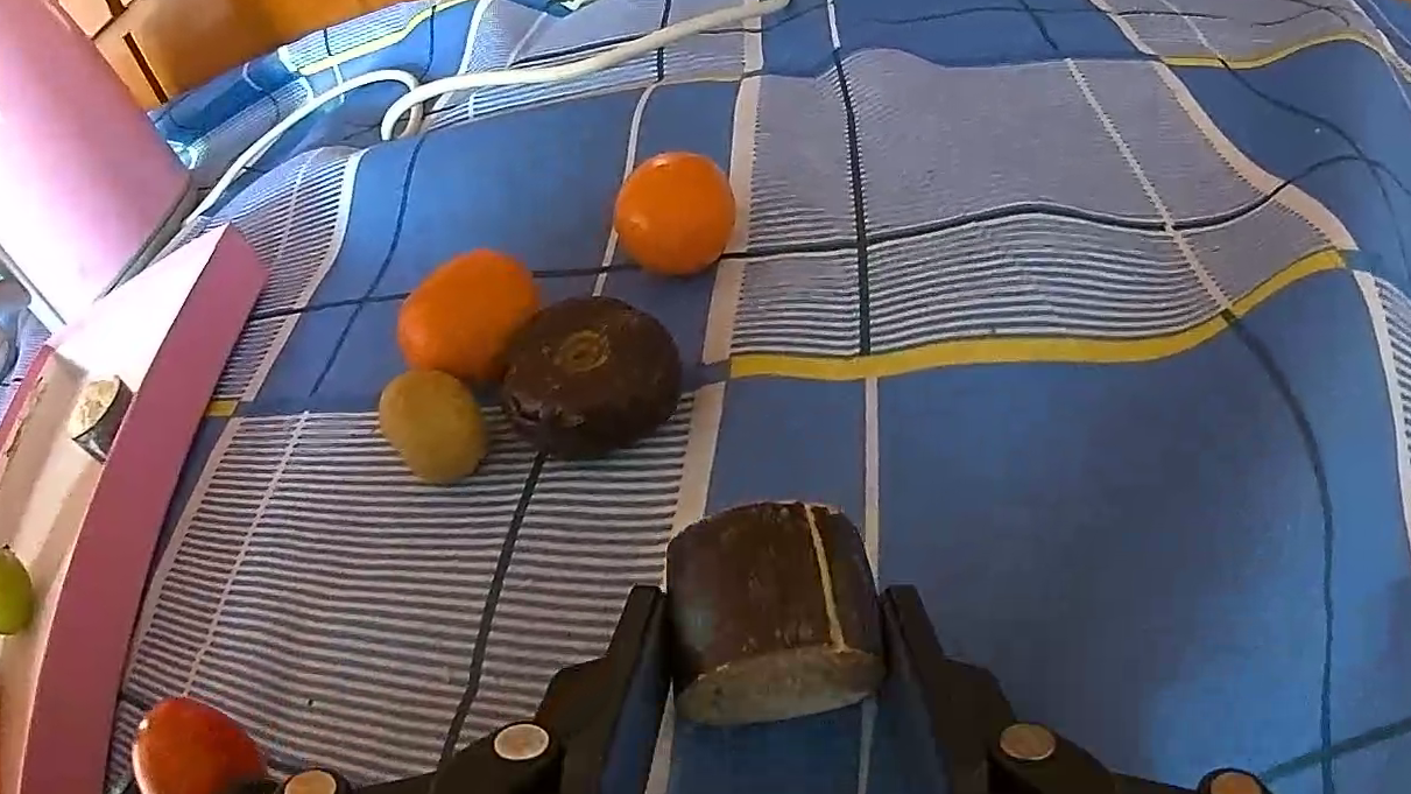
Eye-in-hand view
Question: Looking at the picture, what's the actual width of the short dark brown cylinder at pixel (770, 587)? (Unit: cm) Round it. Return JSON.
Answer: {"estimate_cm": 3}

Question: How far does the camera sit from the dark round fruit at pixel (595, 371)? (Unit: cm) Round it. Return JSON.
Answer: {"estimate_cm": 16}

